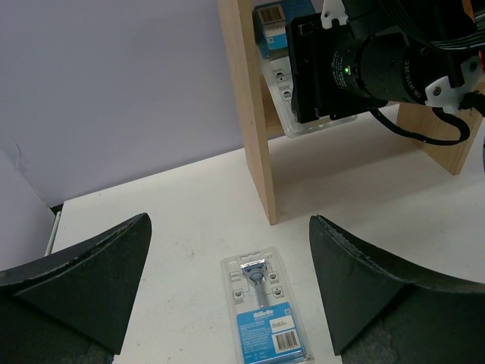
> How far is the barcode @ column 286, row 340 displaced sideways from the gripper fingers?
Right by 7 centimetres.
> Is the flat-lying blister card @ column 261, row 292 at a distance of less than 20 centimetres from the tips of the gripper fingers? Return a boolean.
False
> Determine the axial distance between the fingertips and the barcode @ column 286, row 340.
1 centimetre.
